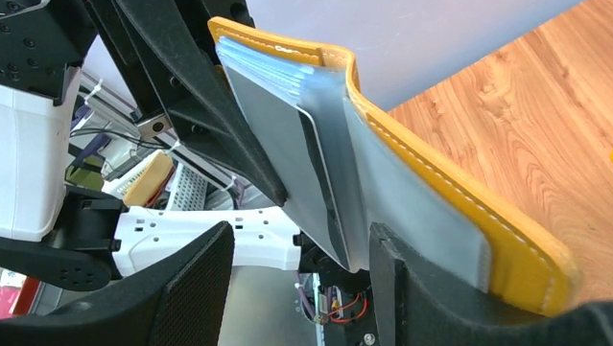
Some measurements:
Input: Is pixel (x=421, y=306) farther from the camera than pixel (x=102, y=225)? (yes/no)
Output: no
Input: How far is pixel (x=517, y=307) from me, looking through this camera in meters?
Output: 0.078 m
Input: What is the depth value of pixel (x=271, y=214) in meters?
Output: 0.468 m
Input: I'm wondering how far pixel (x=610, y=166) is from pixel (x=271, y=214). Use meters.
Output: 0.373 m
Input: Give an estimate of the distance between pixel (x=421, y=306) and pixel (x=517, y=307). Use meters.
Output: 0.019 m
